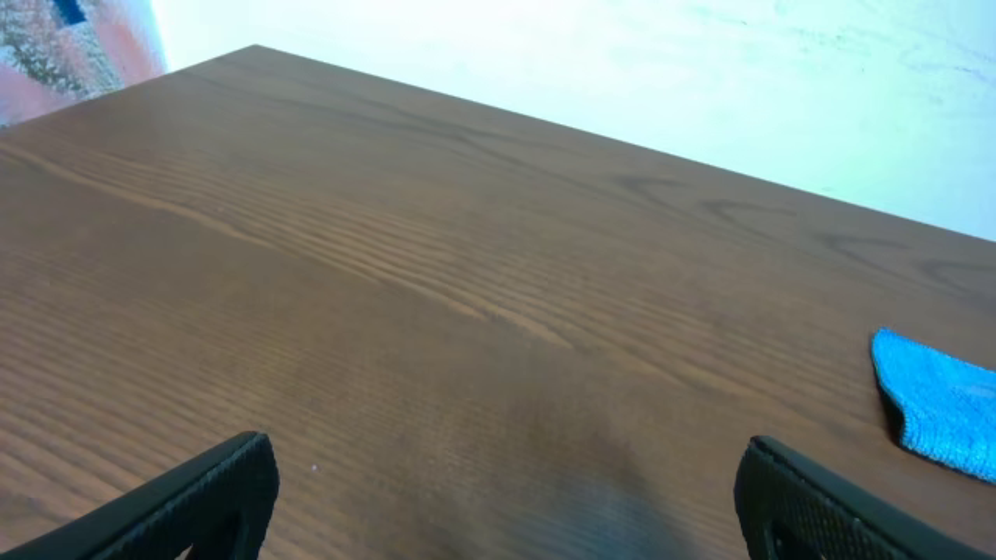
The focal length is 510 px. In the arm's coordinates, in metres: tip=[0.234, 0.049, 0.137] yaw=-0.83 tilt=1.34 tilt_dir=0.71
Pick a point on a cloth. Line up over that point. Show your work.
Cloth: pixel (939, 388)
Spot straight below the gripper: below the picture
Error right in the picture ≈ 0.317 m
Error up in the picture ≈ 0.161 m
Picture right, in the arm's axes = (cos(yaw), sin(yaw)) = (cos(-0.83), sin(-0.83)) = (0.675, -0.738)
Picture up, in the arm's axes = (-sin(yaw), cos(yaw)) = (0.738, 0.675)
Move = error right * picture right + error up * picture up = 0.317 * (0.675, -0.738) + 0.161 * (0.738, 0.675) = (0.333, -0.125) m
Target = tip + move = (0.234, 0.049) + (0.333, -0.125) = (0.567, -0.076) m
Length of the move = sqrt(0.333^2 + (-0.125)^2) = 0.356 m
Lined up before the move (within 0.02 m)? 0.356 >= 0.02, so no
